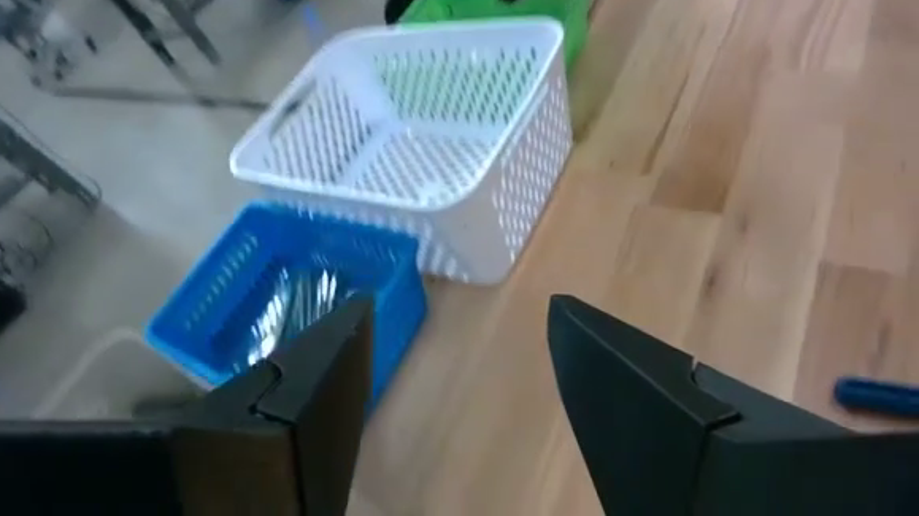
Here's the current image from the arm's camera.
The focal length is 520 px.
pointing line of jaws within 10 millimeters of the white basket at column 413, row 145
(Y/N) N
Does the TCP fall short of the white basket at column 413, row 145 after 410 millimeters along its heading? (Y/N) N
right shift needed to reach the blue bin at column 284, row 318? (Y/N) N
Forward gap along the gripper's axis between gripper tips and the blue bin at column 284, row 318? Use a full sentence. Ignoring sideways offset, the blue bin at column 284, row 318 is ahead of the fingertips along the tool axis by 207 millimeters.
